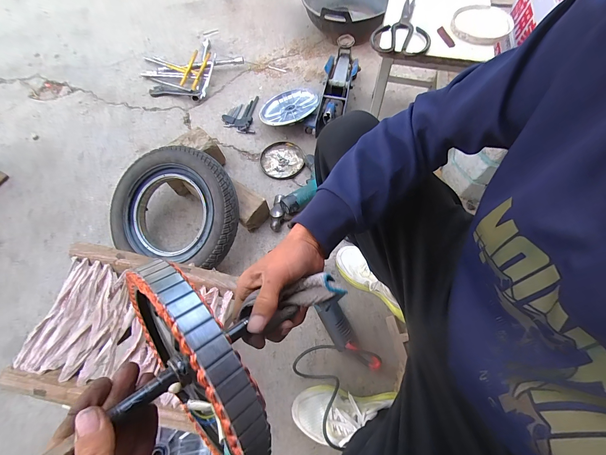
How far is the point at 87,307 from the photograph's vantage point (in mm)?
457

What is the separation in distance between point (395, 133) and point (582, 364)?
0.922 ft

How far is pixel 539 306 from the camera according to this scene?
23.5 cm

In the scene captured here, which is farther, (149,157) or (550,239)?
(149,157)

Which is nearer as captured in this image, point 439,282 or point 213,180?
point 439,282

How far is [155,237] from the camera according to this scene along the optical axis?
32.37 inches

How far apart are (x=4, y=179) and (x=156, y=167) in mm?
663

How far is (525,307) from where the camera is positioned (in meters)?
0.247

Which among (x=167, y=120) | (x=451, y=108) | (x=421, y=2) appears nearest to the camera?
(x=451, y=108)

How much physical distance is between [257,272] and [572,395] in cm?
26.2

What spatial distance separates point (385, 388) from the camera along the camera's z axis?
0.645 metres

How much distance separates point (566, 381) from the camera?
19.9 cm

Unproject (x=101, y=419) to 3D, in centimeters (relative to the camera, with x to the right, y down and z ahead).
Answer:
(-14.2, 13.6, 19.9)

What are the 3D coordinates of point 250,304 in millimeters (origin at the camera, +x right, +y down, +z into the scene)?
(-55, 80, 294)

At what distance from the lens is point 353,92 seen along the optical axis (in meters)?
1.035

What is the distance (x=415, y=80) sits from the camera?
0.963m

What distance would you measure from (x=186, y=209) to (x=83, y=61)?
0.831 metres

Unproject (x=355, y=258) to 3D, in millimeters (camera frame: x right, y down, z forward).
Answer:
(130, 78, 702)

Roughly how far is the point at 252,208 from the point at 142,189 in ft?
0.961

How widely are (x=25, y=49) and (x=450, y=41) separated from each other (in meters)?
1.651

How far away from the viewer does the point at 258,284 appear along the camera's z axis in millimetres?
304

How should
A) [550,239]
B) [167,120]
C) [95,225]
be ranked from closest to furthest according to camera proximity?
[550,239]
[95,225]
[167,120]

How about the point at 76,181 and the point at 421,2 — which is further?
the point at 76,181
